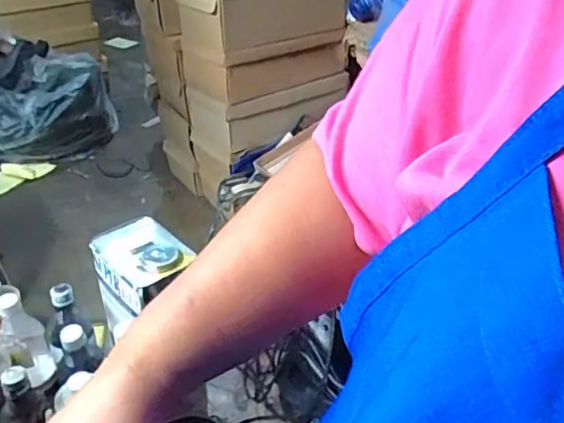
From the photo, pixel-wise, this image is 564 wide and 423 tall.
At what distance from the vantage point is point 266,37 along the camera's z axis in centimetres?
110.0

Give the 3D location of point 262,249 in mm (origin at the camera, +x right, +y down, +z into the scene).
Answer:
(-11, 22, 335)

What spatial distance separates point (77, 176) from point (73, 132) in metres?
0.15

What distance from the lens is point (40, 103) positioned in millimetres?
1467

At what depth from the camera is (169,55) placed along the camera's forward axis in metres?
1.22

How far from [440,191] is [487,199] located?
0.077 feet

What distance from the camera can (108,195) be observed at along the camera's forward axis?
1.41m

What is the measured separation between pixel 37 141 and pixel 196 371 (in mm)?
1315

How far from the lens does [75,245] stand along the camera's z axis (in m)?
1.26

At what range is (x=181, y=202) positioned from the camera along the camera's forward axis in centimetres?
134.1

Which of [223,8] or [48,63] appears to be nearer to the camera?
[223,8]

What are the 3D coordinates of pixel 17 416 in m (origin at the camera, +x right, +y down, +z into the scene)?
(-0.336, 0.260, 0.733)

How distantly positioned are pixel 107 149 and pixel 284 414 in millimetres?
993

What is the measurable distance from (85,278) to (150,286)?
1.517ft

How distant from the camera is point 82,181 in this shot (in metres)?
1.44

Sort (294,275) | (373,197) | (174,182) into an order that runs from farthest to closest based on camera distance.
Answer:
(174,182), (294,275), (373,197)

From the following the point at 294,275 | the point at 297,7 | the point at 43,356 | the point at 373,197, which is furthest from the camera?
the point at 297,7

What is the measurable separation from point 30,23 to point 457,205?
1.74m

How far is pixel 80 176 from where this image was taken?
1.46 m

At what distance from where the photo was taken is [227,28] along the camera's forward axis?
1.03 metres

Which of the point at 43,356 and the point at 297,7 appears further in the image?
the point at 297,7

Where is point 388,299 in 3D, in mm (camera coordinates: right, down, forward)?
(41, 34, 222)

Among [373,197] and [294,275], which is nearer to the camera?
[373,197]
